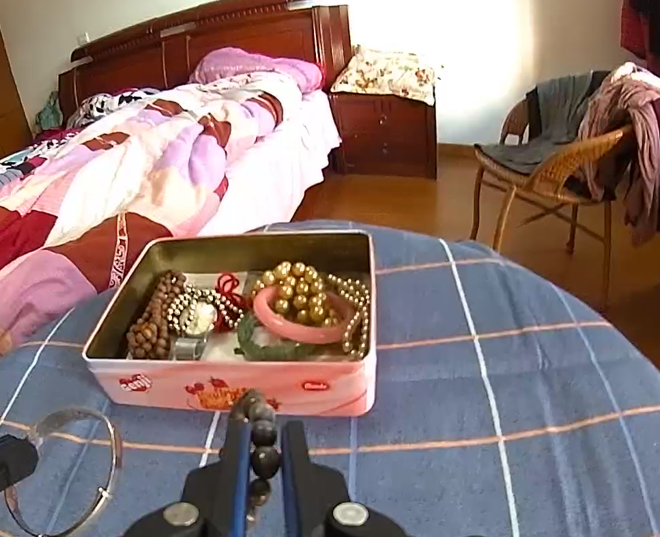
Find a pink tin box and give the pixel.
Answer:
(245,385)

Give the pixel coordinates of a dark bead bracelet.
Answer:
(262,450)

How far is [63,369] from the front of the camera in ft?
0.942

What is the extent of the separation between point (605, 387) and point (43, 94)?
3741mm

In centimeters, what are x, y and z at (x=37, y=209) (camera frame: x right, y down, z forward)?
(-63.4, -15.5, 75.6)

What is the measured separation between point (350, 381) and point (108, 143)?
1225 mm

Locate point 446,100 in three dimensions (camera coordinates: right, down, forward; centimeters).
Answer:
(69.6, -97.2, 222.3)

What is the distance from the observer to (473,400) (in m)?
0.252

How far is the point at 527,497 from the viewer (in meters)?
0.189

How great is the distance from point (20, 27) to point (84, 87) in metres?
1.071

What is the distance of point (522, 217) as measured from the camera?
168.9 centimetres

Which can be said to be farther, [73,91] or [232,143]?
[73,91]

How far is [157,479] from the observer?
214 millimetres

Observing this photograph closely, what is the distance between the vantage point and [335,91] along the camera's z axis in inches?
77.89

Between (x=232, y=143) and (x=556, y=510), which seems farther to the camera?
(x=232, y=143)

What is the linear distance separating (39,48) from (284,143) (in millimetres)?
2624

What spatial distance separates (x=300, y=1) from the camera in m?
1.977

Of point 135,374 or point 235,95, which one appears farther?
point 235,95

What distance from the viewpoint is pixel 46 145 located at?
1.731 m
